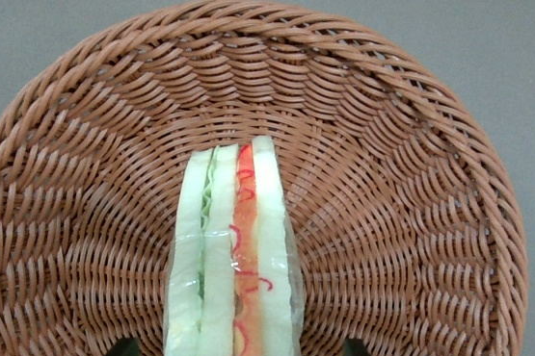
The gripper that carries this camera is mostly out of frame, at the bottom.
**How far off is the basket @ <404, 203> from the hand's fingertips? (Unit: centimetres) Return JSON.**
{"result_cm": 12.8}

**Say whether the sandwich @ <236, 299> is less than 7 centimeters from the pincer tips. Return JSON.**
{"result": true}

